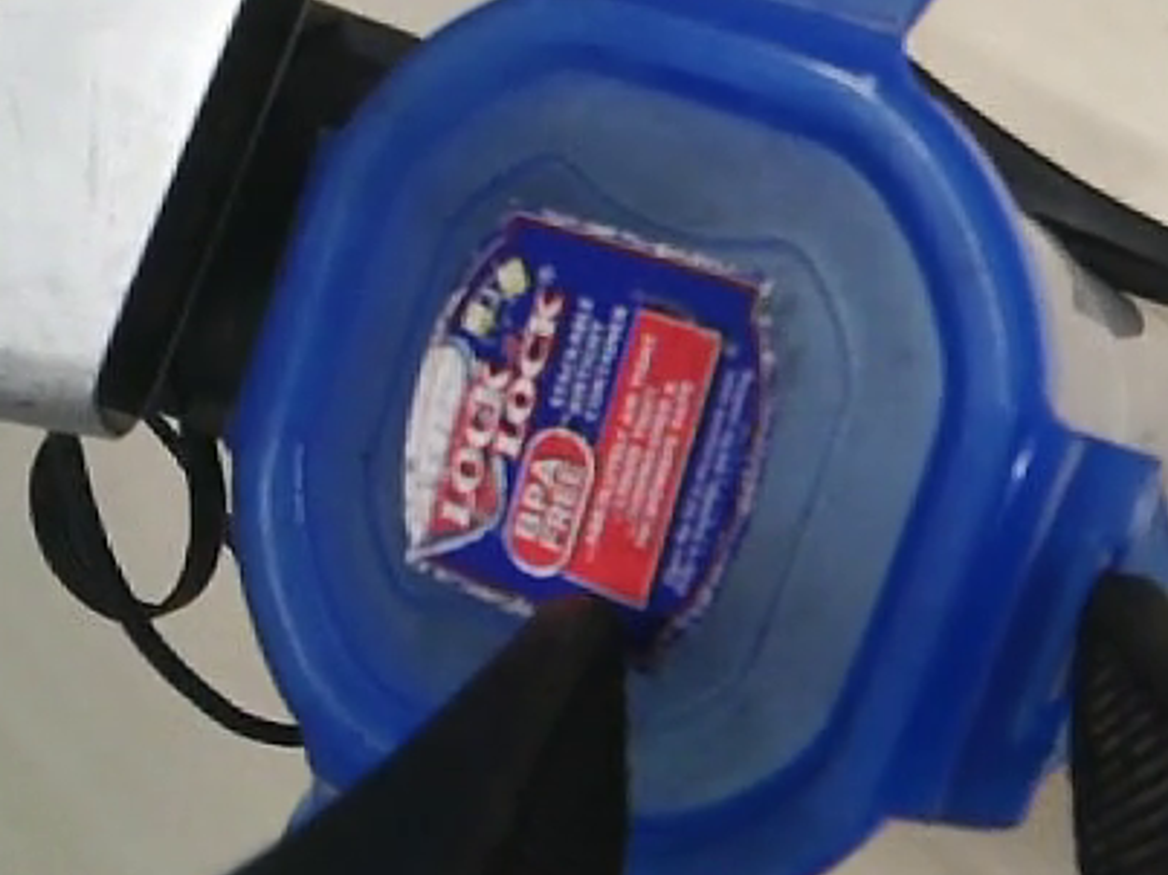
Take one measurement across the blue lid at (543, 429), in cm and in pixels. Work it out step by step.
True size ≈ 7.6 cm
Edges: (240, 523), (1032, 278)
Apparent size = √((1032 - 240)² + (523 - 278)²) = 829 px
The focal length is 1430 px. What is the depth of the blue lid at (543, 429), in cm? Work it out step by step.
Distance from the camera = focal length × true size / apparent size = 1430 × 7.6 / 829 = 13.1 cm
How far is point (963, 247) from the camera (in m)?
0.113
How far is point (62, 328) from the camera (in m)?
0.132
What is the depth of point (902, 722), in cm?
11.4
